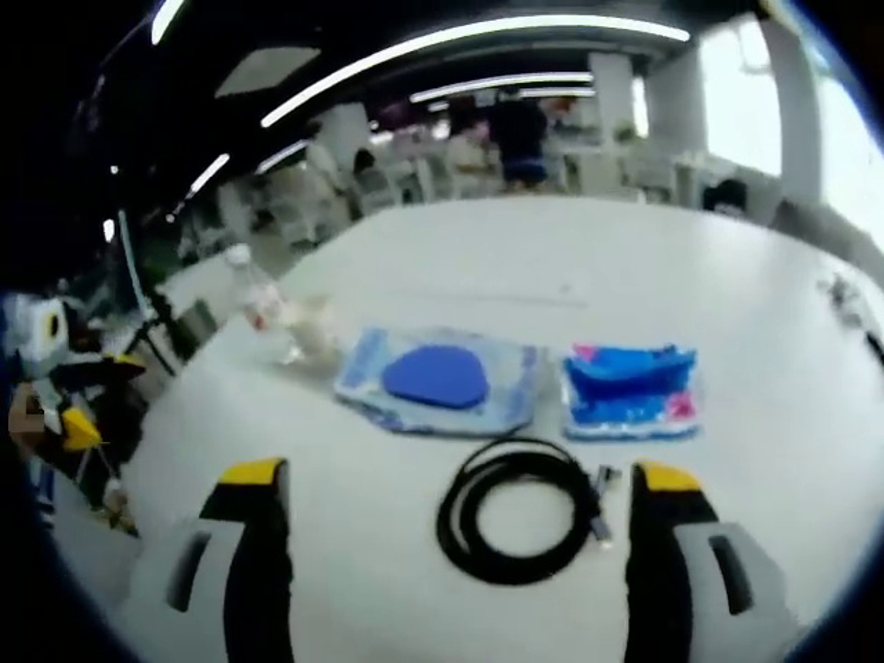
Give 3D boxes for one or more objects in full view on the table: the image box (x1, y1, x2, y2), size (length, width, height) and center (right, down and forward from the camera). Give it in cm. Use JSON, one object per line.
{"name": "blue and white packet", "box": [559, 345, 700, 441], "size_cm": [13.8, 10.1, 4.2], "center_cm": [16.7, 4.2, 21.4]}
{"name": "blue and white packet", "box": [334, 327, 543, 436], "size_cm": [20.3, 12.5, 2.3], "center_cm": [-0.8, 4.5, 28.8]}

